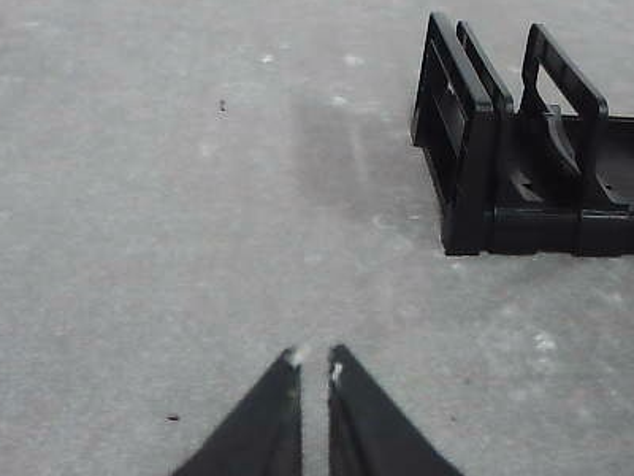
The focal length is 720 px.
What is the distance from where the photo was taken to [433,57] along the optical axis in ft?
1.303

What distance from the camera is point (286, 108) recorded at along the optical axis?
46.2cm

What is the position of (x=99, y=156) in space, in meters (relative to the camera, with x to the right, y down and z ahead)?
(-0.122, -0.046, 0.400)

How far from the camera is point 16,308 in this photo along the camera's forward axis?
0.979 ft

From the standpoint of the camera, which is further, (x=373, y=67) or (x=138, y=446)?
(x=373, y=67)

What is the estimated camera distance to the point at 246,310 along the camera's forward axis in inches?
12.01

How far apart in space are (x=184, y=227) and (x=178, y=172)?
0.052 meters

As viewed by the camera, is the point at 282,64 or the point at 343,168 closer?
the point at 343,168

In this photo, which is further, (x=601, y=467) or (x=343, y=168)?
(x=343, y=168)

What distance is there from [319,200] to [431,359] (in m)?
0.119

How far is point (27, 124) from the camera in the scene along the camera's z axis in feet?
1.395

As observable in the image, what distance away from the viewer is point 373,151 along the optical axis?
421mm

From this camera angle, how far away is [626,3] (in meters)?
0.679

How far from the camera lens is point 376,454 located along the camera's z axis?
8.8 cm

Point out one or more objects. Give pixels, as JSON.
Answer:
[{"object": "rack", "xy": [606, 165]}]

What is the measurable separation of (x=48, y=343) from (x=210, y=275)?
73mm

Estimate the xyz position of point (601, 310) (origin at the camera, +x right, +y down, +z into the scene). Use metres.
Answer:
(0.125, 0.031, 0.319)

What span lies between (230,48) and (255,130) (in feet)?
0.432
